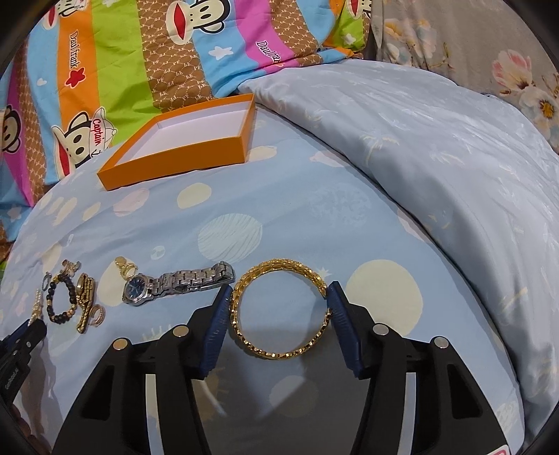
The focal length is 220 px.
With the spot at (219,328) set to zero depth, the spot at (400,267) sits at 4 centimeters.
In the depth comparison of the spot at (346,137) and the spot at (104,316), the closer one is the spot at (104,316).
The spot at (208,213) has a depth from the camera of 17 centimeters.
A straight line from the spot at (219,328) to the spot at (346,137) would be 20 centimeters long.
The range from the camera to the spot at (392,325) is 11 centimeters.
